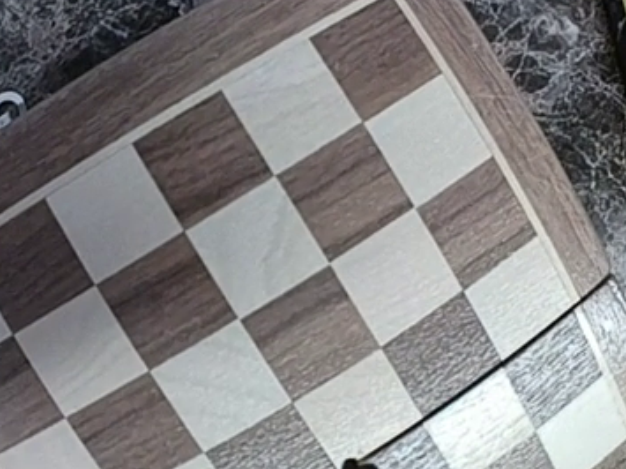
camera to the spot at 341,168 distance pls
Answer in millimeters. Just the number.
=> 177
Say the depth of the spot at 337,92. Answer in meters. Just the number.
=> 0.176
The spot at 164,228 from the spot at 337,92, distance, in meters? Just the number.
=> 0.065
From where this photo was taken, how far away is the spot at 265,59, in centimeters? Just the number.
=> 17.3
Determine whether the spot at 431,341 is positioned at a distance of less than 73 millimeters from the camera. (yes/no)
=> no
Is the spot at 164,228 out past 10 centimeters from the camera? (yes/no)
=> yes
